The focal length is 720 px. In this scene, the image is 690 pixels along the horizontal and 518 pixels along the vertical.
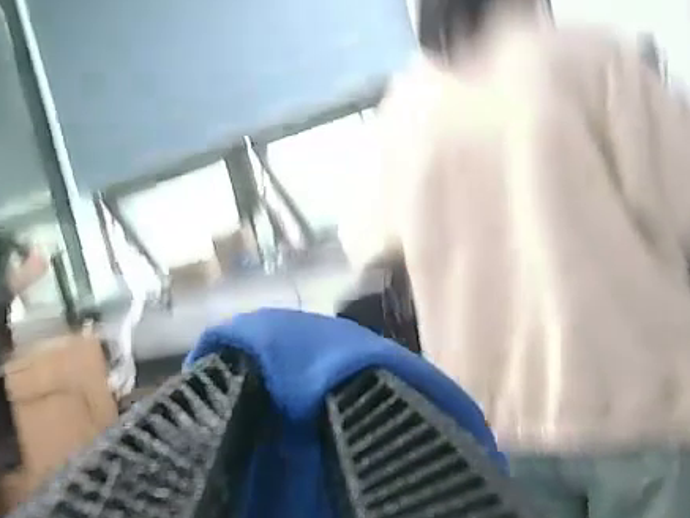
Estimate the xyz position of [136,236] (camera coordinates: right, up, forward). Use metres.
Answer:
(-0.878, 0.096, 2.998)

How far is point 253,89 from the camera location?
256.0 centimetres

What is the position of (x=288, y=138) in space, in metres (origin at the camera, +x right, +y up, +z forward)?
(-0.202, 0.429, 2.521)

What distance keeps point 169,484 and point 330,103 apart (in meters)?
2.374

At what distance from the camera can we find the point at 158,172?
9.413ft

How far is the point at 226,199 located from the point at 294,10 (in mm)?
749

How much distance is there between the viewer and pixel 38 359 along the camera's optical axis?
2007mm

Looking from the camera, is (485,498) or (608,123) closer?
(485,498)

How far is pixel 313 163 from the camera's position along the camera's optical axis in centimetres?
249.4

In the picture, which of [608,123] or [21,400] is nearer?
[608,123]

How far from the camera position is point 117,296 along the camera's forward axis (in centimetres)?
308.9

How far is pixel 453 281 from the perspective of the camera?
94.8 cm

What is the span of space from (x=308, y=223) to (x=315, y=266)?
0.153 m

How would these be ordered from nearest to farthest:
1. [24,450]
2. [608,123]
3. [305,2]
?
[608,123] → [24,450] → [305,2]

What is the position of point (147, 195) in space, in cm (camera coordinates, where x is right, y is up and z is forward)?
(-81.4, 26.3, 292.7)

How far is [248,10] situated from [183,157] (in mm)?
633

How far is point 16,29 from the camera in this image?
10.335ft

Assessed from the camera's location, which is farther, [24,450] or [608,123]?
[24,450]

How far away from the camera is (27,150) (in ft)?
10.428

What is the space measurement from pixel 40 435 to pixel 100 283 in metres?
1.269

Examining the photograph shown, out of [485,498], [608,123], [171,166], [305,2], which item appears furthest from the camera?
[171,166]

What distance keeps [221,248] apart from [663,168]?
2.044 meters

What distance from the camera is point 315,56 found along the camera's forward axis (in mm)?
2401
